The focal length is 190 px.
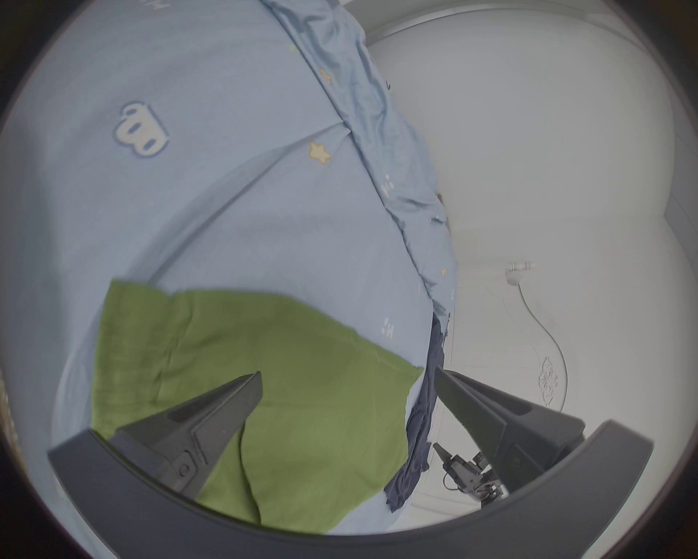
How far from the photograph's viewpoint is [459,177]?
1.131 meters

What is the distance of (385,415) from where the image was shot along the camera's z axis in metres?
0.305

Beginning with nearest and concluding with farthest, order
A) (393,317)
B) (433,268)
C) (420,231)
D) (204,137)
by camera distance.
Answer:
1. (204,137)
2. (393,317)
3. (420,231)
4. (433,268)

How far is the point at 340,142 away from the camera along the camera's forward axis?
252 millimetres

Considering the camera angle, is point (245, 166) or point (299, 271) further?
point (299, 271)

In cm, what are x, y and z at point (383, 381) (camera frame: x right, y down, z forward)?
(6.1, 17.9, 30.6)

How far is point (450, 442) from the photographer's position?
0.635m

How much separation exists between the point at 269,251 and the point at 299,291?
0.048 meters

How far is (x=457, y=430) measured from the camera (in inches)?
25.86

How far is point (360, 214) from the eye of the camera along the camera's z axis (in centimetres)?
28.2

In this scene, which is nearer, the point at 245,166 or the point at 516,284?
the point at 245,166

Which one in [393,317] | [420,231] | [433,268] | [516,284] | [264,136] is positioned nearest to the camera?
[264,136]

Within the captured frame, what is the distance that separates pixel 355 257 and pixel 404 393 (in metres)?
0.333

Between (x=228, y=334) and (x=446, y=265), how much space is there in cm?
65.1

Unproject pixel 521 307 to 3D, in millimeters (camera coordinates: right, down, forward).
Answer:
(951, 152, 807)

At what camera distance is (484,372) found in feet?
2.458

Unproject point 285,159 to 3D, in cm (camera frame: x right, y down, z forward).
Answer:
(-6.5, -12.3, 16.7)

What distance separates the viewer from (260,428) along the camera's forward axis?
118 millimetres

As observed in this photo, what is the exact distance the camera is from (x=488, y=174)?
1023 millimetres

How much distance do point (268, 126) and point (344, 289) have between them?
20.3cm

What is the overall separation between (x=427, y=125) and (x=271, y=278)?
1380 millimetres

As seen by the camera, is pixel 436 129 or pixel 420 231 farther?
pixel 436 129

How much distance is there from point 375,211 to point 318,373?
0.275 metres
